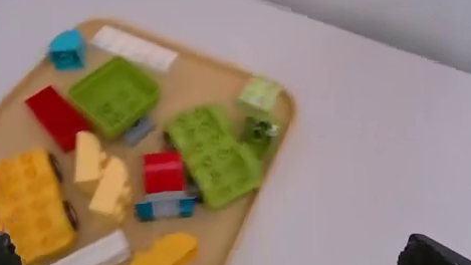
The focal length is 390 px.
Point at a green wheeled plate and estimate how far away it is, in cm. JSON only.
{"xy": [214, 155], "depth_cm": 34.0}
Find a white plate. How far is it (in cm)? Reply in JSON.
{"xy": [135, 48], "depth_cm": 43.4}
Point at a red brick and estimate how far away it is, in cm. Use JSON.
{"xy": [165, 172], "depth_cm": 32.9}
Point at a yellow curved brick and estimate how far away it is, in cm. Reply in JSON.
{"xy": [158, 264], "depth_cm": 28.3}
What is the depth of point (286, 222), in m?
0.335
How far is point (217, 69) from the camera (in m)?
0.426
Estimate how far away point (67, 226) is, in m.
0.312
